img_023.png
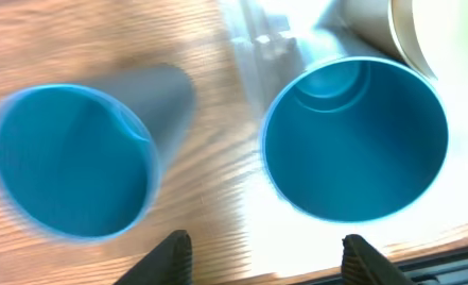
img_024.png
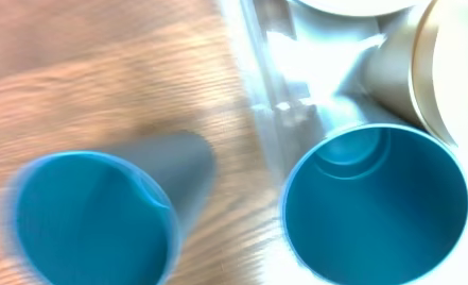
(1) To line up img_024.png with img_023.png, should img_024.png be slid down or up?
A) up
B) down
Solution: A) up
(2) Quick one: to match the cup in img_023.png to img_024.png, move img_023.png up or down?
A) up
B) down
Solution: B) down
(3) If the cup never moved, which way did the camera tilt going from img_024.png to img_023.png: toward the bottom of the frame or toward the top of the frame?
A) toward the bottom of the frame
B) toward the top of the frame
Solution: A) toward the bottom of the frame
